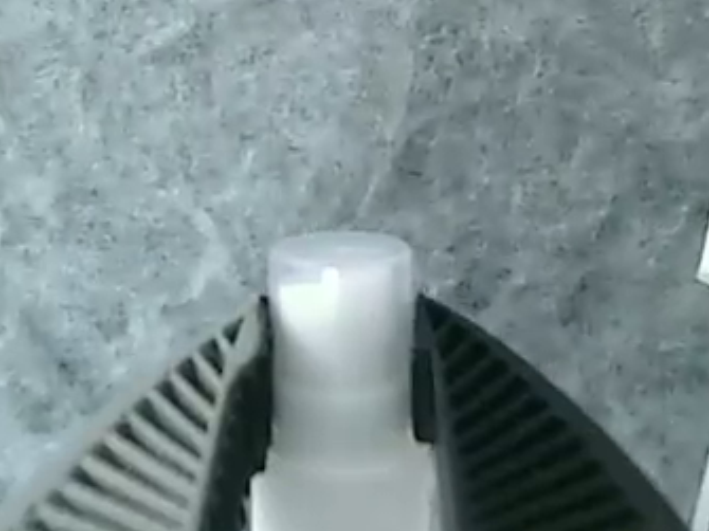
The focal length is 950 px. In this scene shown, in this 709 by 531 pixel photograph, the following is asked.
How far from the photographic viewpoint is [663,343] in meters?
0.19

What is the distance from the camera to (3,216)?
203 mm

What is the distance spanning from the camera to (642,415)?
7.59 inches

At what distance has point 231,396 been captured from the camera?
11.2 cm

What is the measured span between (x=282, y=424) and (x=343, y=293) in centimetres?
2.0

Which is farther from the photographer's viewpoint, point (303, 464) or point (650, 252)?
point (650, 252)

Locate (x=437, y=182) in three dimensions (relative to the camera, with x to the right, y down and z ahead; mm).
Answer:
(17, -17, 199)

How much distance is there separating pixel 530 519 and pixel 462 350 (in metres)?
0.03

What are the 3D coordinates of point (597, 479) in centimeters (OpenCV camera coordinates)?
(2.5, 2.2, 9.7)

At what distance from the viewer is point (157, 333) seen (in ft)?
0.65

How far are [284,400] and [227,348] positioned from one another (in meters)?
0.01

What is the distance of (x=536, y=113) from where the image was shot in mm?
201

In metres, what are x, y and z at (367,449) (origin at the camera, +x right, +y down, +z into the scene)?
(0.002, 0.025, 0.130)

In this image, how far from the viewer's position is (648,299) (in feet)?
0.64

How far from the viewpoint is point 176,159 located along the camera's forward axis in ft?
0.66

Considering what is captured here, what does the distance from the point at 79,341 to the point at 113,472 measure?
10.4cm

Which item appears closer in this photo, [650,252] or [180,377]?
[180,377]

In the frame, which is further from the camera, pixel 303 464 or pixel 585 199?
pixel 585 199

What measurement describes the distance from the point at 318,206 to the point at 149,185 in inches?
1.41

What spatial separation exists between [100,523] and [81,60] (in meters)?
0.14

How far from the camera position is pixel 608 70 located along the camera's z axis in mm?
201
